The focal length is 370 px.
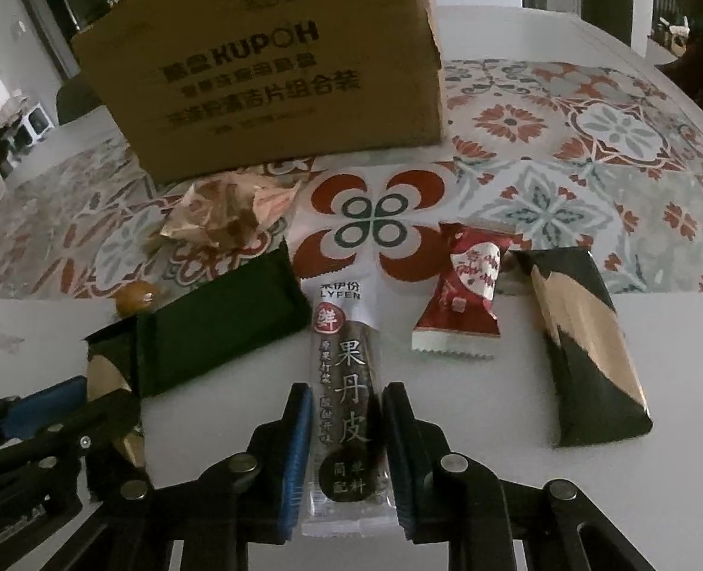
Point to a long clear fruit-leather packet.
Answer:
(348,379)

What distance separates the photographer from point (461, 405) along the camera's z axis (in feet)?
0.404

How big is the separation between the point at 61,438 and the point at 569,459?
178 mm

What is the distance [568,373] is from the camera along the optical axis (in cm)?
10.8

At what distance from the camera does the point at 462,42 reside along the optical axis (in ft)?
1.126

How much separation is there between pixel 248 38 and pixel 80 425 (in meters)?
0.205

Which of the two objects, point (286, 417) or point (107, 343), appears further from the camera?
point (107, 343)

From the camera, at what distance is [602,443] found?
100 millimetres

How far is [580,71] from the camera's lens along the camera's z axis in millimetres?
267

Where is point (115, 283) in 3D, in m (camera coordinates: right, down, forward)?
(-0.158, -0.002, 0.211)

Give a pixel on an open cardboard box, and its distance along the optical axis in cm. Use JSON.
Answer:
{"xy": [271, 87], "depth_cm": 19.2}

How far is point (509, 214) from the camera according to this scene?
0.565ft

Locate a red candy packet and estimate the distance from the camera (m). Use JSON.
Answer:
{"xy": [464, 295], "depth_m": 0.129}

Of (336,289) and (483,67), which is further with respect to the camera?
(483,67)

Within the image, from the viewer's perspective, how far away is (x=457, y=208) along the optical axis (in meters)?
0.182

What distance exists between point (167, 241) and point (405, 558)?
8.75 inches

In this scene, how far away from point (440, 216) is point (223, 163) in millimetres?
162

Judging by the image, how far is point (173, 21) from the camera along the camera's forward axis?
0.498 feet

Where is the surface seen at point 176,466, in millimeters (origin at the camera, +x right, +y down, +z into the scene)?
(-73, 76, 129)

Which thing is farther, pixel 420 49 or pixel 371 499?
pixel 420 49
